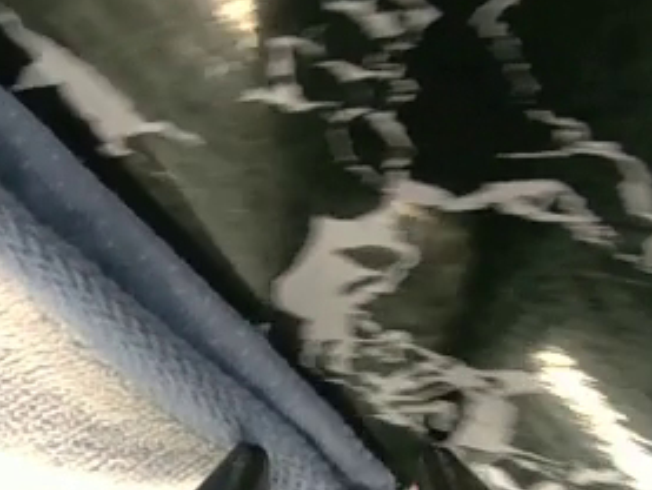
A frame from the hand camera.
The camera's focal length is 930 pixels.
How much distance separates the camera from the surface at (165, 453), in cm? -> 14.2 centimetres
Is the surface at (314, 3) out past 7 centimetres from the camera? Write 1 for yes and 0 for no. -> 1
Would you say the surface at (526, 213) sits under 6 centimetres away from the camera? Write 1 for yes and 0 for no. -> 0
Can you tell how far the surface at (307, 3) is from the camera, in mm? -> 102 millimetres
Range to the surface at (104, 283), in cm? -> 12.5 centimetres
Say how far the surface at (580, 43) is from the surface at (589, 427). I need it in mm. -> 64 millimetres
